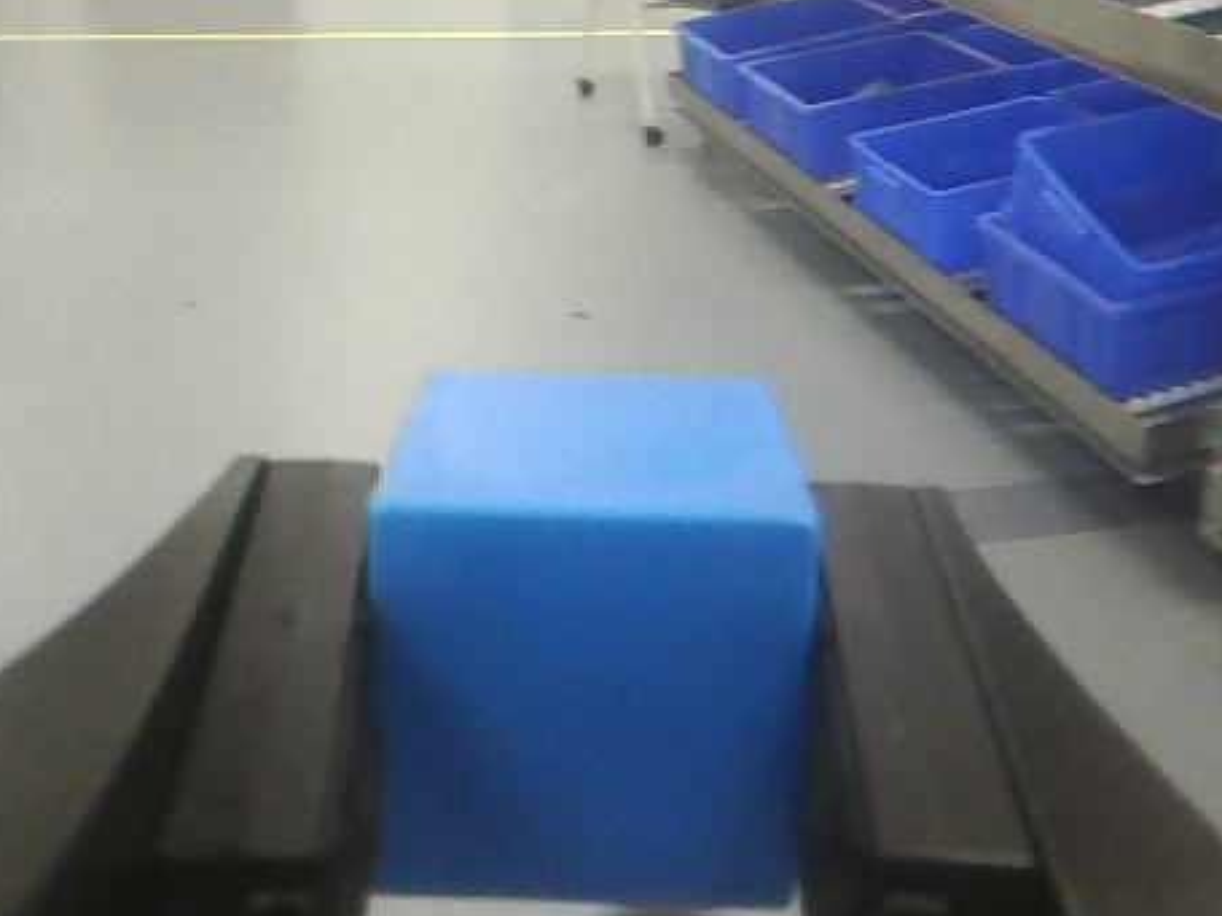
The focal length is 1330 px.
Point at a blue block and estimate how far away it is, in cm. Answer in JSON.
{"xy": [592, 543], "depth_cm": 9.6}
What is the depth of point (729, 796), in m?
0.101
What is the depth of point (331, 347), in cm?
237.9
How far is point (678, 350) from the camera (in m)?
2.420
